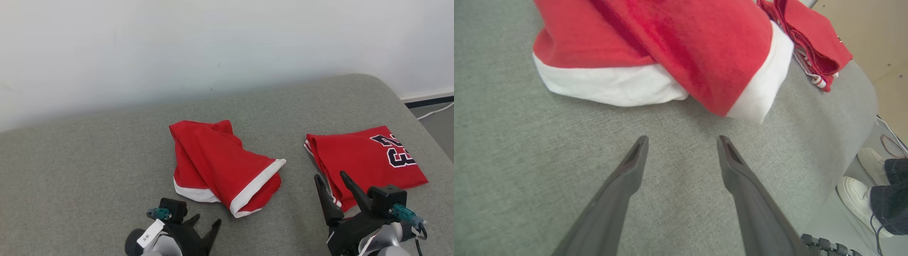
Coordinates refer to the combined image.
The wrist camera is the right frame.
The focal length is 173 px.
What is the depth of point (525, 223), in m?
0.089
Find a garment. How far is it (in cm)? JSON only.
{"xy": [666, 46], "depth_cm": 11.1}
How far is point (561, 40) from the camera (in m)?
0.099
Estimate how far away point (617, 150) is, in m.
0.121
